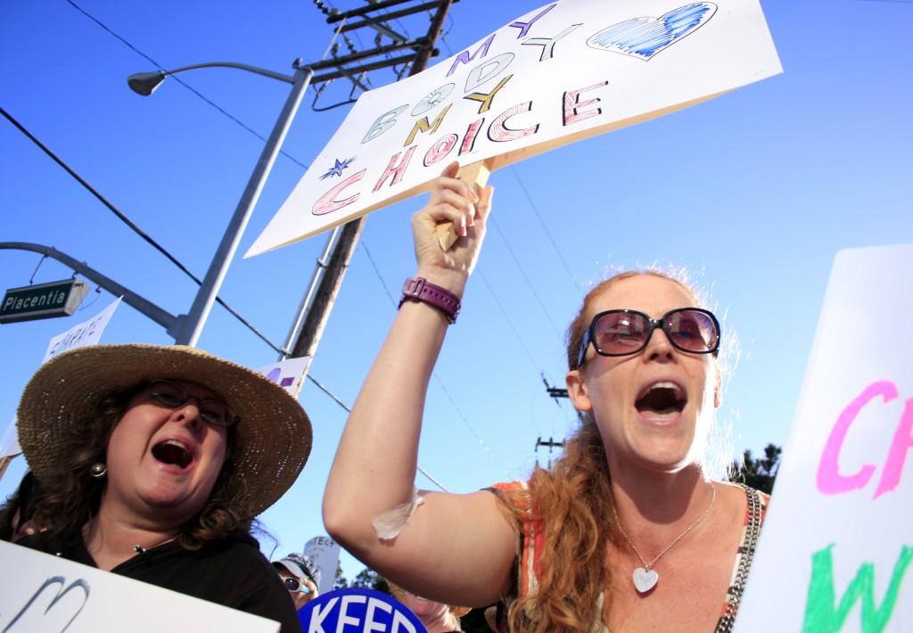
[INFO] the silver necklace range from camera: 41.8 inches.
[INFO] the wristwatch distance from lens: 41.2 inches.
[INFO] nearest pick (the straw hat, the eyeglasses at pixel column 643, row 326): The eyeglasses.
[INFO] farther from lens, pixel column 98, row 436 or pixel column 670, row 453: Pixel column 98, row 436.
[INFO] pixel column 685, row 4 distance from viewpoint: 45.0 inches.
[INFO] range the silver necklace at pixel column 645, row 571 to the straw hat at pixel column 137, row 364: 28.2 inches.
